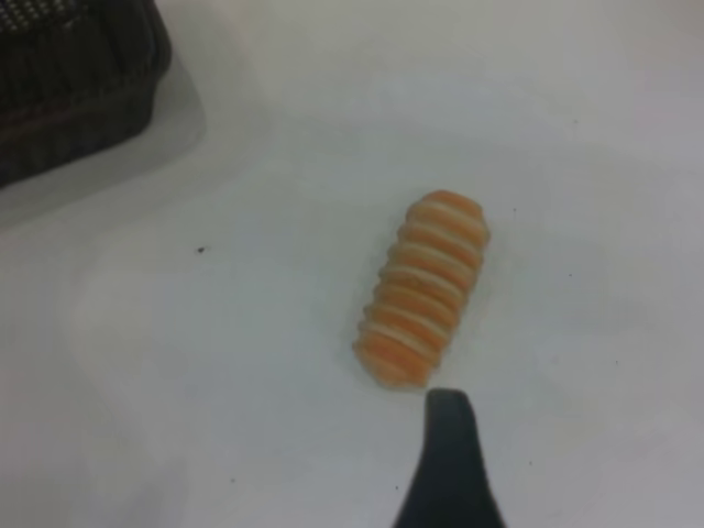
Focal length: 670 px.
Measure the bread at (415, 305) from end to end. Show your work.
Real span ≈ 14.7 cm
Endpoints: (382, 383), (462, 196)
Span in pixels = sqrt((462 - 382)^2 + (383 - 196)^2) = 203 px
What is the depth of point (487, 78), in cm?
55.8
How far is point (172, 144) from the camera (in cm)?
54.9
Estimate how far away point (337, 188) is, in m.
0.524
